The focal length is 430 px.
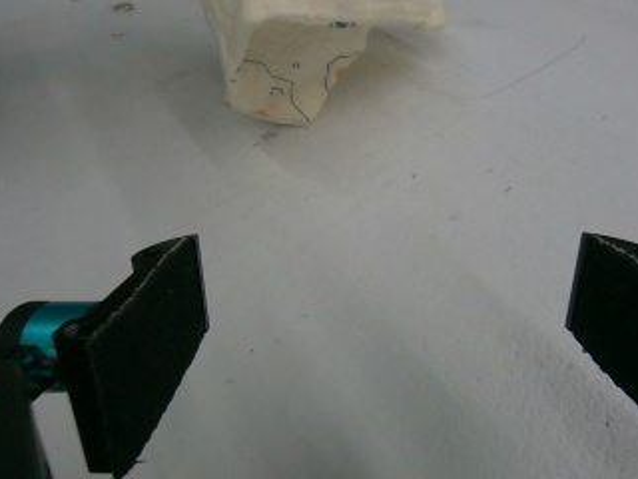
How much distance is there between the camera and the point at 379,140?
0.225 m

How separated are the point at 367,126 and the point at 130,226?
0.423 ft

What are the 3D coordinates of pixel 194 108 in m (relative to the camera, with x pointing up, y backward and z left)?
(0.076, -0.256, 0.072)

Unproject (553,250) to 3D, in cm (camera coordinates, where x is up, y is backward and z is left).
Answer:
(-0.4, -17.1, -9.5)

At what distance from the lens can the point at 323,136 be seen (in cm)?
23.1

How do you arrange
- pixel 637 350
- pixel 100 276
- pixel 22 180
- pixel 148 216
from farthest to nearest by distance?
pixel 22 180, pixel 148 216, pixel 100 276, pixel 637 350

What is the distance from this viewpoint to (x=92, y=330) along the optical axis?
0.209 ft

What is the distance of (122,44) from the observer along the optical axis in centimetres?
31.9

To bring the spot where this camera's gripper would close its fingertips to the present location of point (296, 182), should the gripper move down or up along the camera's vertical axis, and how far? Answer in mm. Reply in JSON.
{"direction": "up", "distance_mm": 34}

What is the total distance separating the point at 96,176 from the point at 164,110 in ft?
0.197

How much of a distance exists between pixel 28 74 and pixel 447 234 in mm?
295

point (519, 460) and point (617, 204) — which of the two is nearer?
point (519, 460)

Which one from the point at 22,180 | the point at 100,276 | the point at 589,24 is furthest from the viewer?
the point at 589,24

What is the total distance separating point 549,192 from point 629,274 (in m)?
0.130

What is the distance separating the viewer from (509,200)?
19.1 centimetres

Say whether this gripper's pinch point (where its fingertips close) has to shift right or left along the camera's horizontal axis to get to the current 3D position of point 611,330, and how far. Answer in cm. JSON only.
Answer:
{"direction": "right", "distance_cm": 4.2}

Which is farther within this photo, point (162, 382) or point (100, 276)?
point (100, 276)

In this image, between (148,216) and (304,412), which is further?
(148,216)

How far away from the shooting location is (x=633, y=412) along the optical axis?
0.128 m

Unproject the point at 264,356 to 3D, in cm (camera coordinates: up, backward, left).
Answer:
(-4.0, -15.0, 1.9)

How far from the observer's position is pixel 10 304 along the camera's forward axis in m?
0.173

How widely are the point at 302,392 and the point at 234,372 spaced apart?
0.96 inches

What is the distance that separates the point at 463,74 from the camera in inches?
10.42

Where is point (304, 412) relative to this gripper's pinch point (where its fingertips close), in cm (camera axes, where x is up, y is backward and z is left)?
(-4.8, -2.5, 1.9)

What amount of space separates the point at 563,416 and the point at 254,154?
0.174m

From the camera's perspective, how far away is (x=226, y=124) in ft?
0.800

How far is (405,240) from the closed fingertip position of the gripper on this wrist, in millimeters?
71
